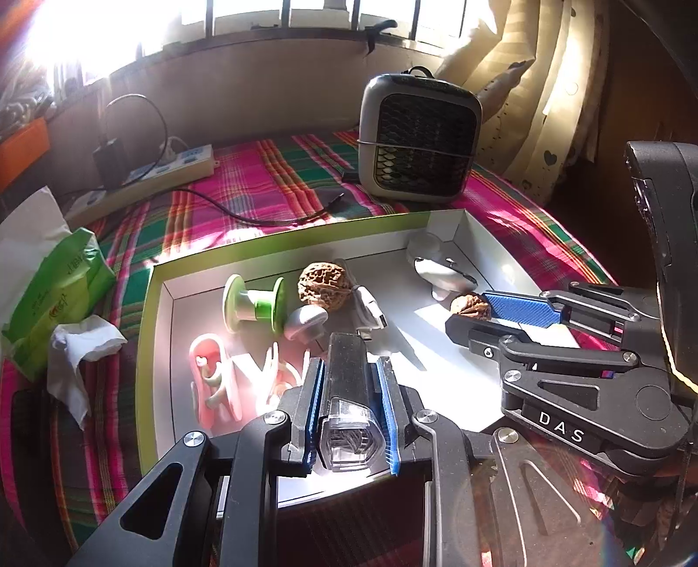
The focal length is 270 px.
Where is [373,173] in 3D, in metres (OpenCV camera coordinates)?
(0.025, -0.118, 0.238)

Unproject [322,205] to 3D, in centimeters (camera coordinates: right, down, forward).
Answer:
(-2.5, -9.0, 25.3)

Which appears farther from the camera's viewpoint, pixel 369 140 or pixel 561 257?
pixel 561 257

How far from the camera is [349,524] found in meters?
0.093

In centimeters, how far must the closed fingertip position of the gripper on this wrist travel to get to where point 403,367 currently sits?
3.8

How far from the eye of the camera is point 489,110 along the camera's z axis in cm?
38.1

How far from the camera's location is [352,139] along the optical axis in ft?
1.336

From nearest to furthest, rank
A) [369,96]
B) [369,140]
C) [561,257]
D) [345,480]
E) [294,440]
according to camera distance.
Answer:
1. [294,440]
2. [345,480]
3. [369,96]
4. [369,140]
5. [561,257]

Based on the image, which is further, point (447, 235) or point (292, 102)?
point (292, 102)

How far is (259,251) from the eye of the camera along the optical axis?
166 millimetres

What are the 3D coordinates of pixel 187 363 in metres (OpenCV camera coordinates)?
(-0.096, 0.040, 0.136)

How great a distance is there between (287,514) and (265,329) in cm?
10.6

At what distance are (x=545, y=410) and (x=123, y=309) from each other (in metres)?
0.261

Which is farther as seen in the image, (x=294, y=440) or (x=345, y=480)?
(x=345, y=480)

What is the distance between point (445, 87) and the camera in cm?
17.5

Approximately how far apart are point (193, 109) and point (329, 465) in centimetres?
54.2

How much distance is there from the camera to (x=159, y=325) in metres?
0.131

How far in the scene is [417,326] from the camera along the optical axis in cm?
16.8

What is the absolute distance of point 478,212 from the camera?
10.91 inches

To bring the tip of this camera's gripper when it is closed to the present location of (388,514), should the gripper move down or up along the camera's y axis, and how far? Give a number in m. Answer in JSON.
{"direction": "down", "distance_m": 0.070}

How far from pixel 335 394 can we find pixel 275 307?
0.060 m

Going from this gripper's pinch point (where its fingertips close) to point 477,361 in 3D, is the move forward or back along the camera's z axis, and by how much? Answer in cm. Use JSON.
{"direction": "forward", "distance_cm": 2.3}

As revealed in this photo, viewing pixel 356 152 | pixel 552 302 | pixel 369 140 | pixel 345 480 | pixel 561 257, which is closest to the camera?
pixel 345 480

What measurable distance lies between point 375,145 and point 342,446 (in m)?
0.234

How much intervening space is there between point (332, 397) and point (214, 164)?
367 mm

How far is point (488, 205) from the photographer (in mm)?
295

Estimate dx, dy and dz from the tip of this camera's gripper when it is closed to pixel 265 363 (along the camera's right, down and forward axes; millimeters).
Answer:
(-46, 3, 12)
